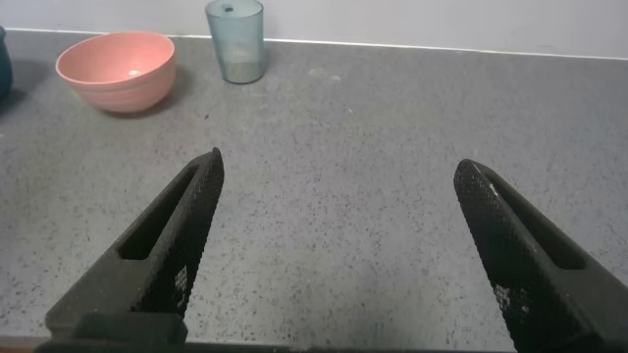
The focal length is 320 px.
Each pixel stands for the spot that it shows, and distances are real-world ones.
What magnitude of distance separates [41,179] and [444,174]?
484 mm

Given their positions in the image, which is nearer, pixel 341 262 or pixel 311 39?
pixel 341 262

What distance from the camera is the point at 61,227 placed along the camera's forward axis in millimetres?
327

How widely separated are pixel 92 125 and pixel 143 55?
13.1 cm

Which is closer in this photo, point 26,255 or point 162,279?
point 162,279

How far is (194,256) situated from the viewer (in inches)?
3.54

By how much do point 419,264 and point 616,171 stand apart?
1.065 feet

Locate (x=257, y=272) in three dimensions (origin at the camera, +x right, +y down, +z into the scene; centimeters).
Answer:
(-5.1, 8.7, 30.2)

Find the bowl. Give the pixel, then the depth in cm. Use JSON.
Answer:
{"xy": [116, 72], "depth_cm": 47.9}

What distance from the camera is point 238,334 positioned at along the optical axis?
10.36 inches

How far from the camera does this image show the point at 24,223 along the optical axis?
329mm

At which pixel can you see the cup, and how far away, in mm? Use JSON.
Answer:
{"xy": [235, 41], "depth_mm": 468}

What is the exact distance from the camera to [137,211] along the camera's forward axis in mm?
344

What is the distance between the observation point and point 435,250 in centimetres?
32.3

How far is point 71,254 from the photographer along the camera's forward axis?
30.7 centimetres

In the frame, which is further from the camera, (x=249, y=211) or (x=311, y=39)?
(x=311, y=39)

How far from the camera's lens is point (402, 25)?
2.000 ft

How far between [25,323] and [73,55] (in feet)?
1.138

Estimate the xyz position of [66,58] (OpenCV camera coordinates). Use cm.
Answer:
(-32.9, -16.3, 42.3)
